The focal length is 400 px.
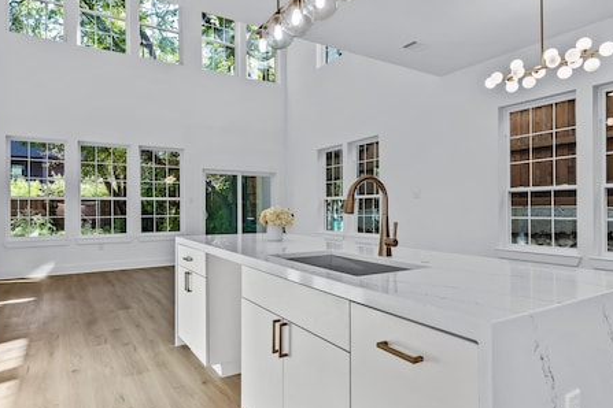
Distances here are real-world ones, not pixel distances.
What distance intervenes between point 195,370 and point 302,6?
2389mm

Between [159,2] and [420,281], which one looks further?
[159,2]

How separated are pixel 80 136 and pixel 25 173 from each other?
0.97 m

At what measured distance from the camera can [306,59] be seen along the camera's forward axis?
7841 mm

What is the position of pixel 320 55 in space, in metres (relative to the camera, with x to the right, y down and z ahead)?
(0.27, -2.82, 7.52)

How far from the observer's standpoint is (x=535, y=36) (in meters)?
3.95

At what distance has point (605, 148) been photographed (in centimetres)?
373

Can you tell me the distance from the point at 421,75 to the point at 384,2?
2.40 metres

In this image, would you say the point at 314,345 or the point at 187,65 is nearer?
the point at 314,345

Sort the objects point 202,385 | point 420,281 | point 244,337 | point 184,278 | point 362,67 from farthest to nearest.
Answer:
point 362,67
point 184,278
point 202,385
point 244,337
point 420,281

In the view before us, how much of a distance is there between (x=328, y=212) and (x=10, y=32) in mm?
5777

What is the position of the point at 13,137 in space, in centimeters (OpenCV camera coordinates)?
(-447, -101, 612)

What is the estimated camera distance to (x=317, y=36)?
386cm

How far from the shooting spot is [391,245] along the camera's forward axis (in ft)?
5.76

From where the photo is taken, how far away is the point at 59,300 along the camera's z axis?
15.2 feet

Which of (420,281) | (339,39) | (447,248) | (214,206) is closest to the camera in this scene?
(420,281)

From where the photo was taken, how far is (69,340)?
322 centimetres

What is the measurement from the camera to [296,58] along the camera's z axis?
8.16 metres

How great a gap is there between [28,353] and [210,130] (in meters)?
5.42

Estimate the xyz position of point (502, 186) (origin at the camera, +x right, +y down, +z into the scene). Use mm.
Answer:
(2260, -197, 4541)

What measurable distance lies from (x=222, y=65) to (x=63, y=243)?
4.39 meters

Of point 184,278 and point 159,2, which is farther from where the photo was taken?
point 159,2

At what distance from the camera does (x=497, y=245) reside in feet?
14.9
